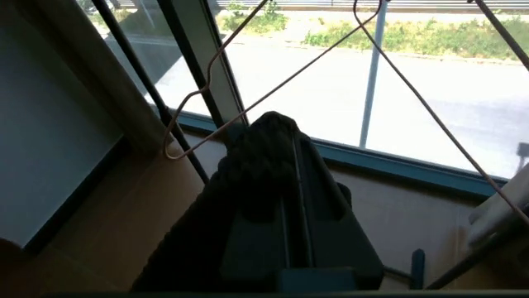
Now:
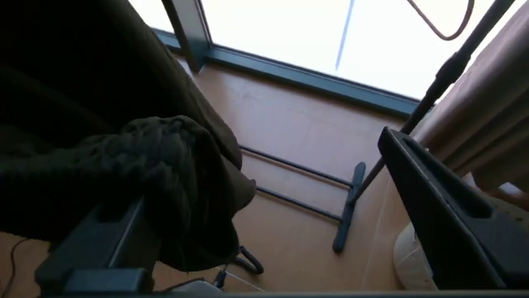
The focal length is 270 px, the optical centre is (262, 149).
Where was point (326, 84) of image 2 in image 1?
[367, 162]
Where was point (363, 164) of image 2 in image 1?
[421, 251]
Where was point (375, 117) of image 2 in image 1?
[426, 195]
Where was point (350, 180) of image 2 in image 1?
[409, 272]
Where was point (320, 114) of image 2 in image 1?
[364, 194]
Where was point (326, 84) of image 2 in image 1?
[368, 162]
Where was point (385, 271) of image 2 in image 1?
out of view
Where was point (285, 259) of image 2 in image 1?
out of view
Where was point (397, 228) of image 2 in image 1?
out of view
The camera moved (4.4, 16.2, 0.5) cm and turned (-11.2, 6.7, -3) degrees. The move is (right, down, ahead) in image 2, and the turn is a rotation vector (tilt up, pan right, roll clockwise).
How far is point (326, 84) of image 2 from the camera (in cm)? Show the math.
In image 1: (367, 162)
Lens distortion: small
Corrected for the turn = (367, 162) rotated by (11.2, -6.7, 3) degrees = (333, 114)
Shift in y = 114 - 84 = 30 px
Pixels from centre = 114 - 149 = -35 px
Depth = (focal length · move down - pixels from centre · move ahead) / shift = (270 · 16.2 - (-35) · 0.5) / 30 = (4374 - (-17.5)) / 30 = 4391.5 / 30 = 146.4 cm
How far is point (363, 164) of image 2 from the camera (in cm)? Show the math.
In image 1: (421, 251)
Lens distortion: small
Corrected for the turn = (421, 251) rotated by (11.2, -6.7, 3) degrees = (371, 197)
Shift in y = 197 - 164 = 33 px
Pixels from centre = 197 - 149 = 48 px
Depth = (focal length · move down - pixels from centre · move ahead) / shift = (270 · 16.2 - 48 · 0.5) / 33 = (4374 - 24) / 33 = 4350 / 33 = 131.8 cm
